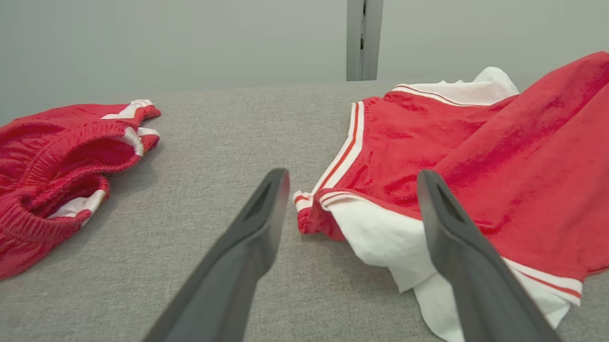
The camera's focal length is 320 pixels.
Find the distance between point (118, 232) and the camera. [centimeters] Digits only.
23
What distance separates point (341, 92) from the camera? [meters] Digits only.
0.41
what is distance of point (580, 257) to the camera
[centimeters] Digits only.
18
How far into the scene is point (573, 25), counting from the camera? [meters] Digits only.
0.68
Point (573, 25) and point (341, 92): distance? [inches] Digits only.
28
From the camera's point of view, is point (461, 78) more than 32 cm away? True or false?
true
